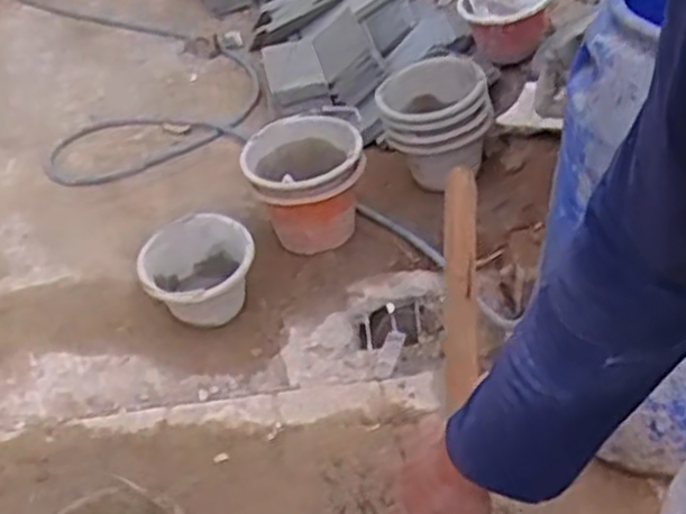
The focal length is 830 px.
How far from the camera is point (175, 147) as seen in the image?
233.8cm

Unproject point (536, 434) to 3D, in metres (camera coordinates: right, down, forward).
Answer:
(0.121, 0.112, 0.522)

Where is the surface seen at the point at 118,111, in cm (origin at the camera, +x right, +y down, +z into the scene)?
(-67.2, -43.4, 249.5)

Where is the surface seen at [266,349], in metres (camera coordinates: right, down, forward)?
(-0.162, 0.197, 1.762)

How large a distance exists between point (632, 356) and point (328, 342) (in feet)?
4.392

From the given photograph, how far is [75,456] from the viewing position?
5.024ft

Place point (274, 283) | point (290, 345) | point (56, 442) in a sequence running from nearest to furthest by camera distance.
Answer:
point (56, 442) < point (290, 345) < point (274, 283)

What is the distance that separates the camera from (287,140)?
6.481 ft

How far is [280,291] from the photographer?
6.282 ft

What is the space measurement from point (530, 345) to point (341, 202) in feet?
5.038

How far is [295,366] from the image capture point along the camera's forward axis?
1.712 metres

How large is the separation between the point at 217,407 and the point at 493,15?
1179 mm

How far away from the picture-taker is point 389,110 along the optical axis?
6.200 feet

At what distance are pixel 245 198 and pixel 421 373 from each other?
80.5cm

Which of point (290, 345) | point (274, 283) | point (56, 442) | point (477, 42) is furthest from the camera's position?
point (477, 42)

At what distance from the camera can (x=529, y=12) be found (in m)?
2.071

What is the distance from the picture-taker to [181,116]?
96.36 inches

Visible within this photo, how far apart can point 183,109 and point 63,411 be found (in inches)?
43.06

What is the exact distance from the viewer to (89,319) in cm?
186.9

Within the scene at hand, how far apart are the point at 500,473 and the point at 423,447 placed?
0.299 ft

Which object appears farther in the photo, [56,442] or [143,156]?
[143,156]

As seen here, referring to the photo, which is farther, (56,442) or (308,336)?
(308,336)

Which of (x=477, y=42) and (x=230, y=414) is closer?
(x=230, y=414)
